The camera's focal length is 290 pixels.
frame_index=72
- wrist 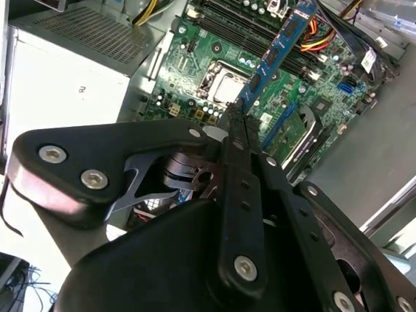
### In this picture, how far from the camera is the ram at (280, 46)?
16.2 cm

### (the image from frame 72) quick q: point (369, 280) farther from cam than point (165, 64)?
No

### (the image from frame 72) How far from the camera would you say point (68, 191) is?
6.9 cm

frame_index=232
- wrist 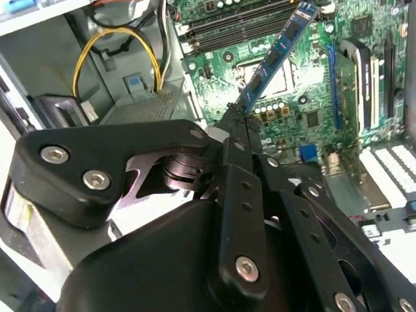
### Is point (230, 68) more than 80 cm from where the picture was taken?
No

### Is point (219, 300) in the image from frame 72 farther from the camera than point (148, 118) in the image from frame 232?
No

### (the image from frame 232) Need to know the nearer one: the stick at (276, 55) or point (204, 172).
Point (204, 172)

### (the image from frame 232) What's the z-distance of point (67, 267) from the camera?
6.6 cm

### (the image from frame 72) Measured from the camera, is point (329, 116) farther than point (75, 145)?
Yes

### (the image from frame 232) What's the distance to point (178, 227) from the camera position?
7.5 cm

